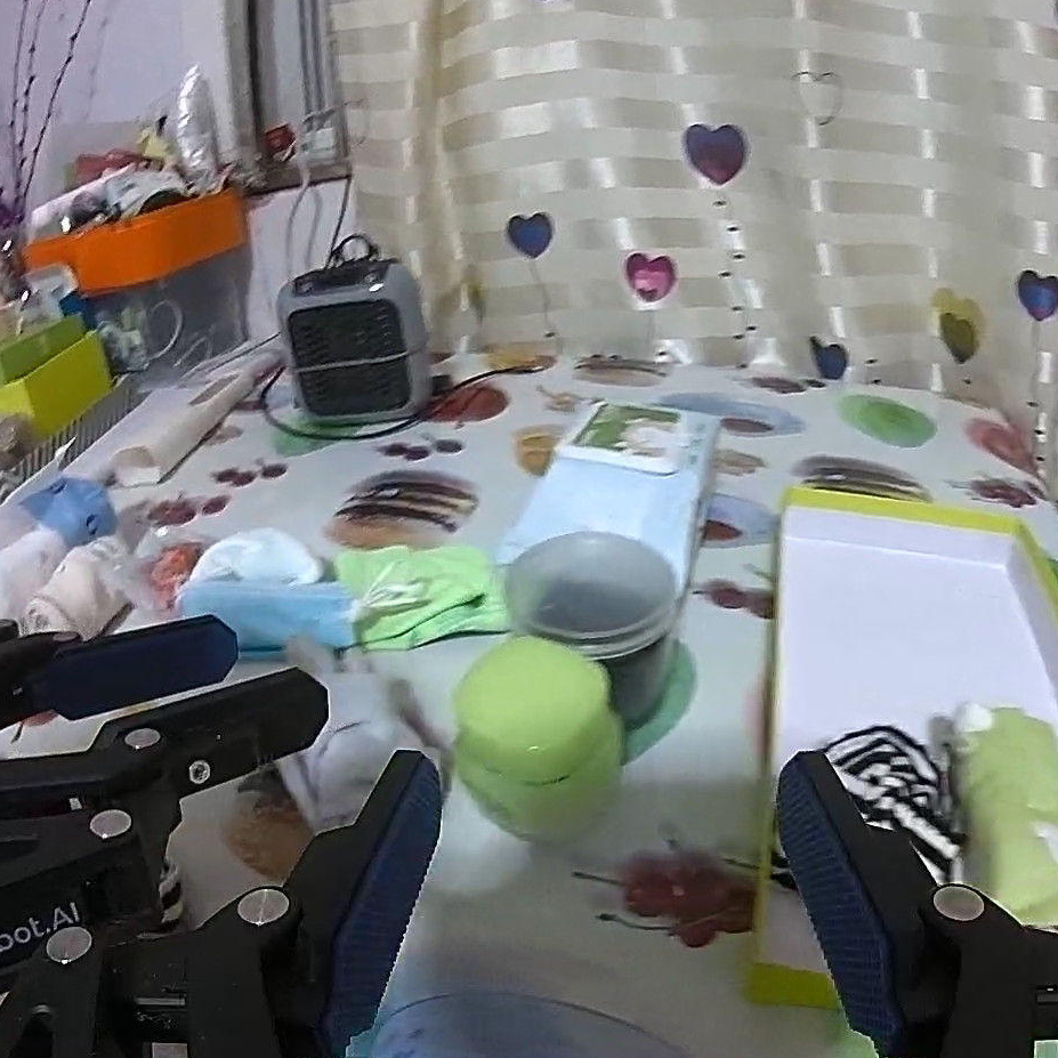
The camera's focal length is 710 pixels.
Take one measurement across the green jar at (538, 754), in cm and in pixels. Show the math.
Physical size ≈ 7.2 cm
Opposite edges: (538, 638), (538, 841)
Size in the image = 841 − 638 = 203 px
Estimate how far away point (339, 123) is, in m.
0.66
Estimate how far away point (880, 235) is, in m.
0.56
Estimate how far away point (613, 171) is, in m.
0.59
